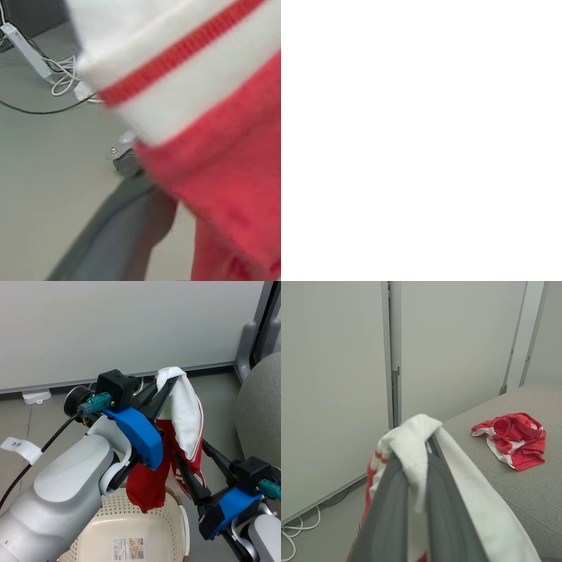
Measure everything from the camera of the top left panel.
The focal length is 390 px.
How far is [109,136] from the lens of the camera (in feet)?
3.681

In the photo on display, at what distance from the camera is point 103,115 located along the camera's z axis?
122.2 centimetres

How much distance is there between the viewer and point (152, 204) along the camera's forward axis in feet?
0.276

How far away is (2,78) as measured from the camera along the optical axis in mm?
1658

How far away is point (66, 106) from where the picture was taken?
133.4 cm

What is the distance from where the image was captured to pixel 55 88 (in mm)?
1465

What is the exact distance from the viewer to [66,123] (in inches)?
48.78

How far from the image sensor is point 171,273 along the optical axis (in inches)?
27.30

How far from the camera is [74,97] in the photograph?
53.64 inches
